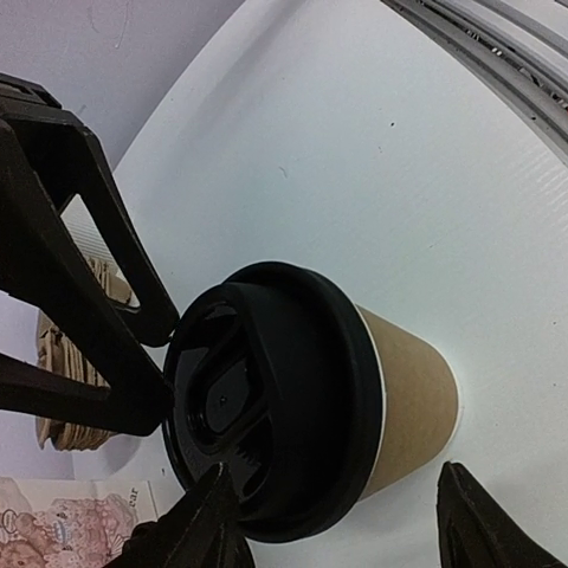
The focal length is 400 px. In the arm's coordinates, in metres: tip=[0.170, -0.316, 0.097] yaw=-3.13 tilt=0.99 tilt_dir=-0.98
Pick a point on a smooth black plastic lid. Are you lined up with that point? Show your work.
Smooth black plastic lid: at (273, 373)
Spot straight below the gripper: (339, 485)
Error right in the picture ≈ -0.003 m
Error up in the picture ≈ 0.028 m
Picture right, in the arm's axes = (cos(yaw), sin(yaw)) = (cos(-3.13), sin(-3.13)) = (-1.000, -0.012)
Picture up, in the arm's axes = (-sin(yaw), cos(yaw)) = (0.012, -1.000)
Move = error right · picture right + error up · picture up = -0.003 · (-1.000, -0.012) + 0.028 · (0.012, -1.000) = (0.003, -0.028) m
New position = tip + move = (0.170, -0.316) + (0.003, -0.028) = (0.173, -0.344) m
Distance to move = √(0.003² + (-0.028)²) = 0.028 m
Lined up (within 0.02 m)? 0.028 ≥ 0.02, so no
